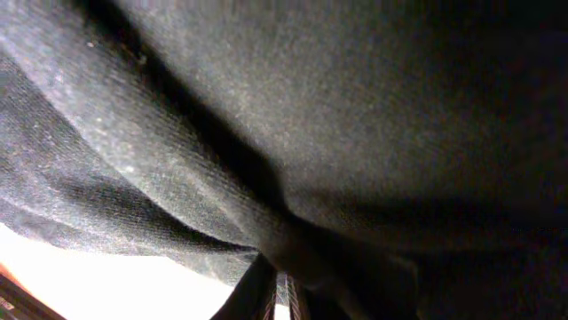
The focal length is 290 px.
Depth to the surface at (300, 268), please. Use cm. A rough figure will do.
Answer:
8 cm
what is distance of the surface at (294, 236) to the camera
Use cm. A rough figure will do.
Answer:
8 cm
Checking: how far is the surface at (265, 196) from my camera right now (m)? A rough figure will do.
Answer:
0.09 m
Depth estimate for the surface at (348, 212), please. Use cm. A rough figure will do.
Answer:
8 cm
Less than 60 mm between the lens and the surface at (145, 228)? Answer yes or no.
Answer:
no
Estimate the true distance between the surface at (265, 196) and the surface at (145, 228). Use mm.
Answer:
51 mm
